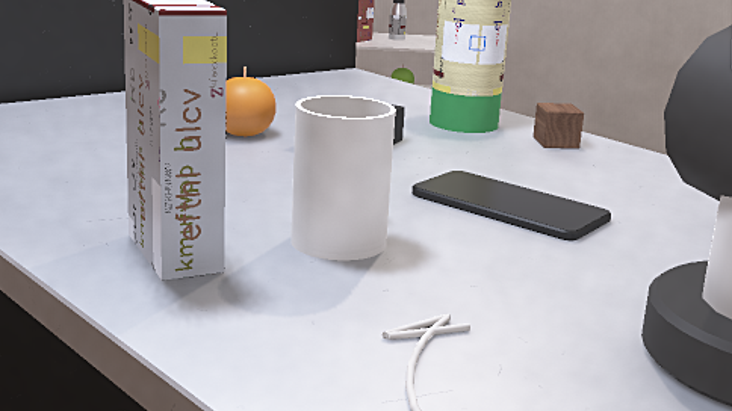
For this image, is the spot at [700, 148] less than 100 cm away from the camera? Yes
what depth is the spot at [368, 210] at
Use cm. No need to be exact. 65 cm
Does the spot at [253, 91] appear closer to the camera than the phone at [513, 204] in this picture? No
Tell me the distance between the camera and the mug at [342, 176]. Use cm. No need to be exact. 63 cm
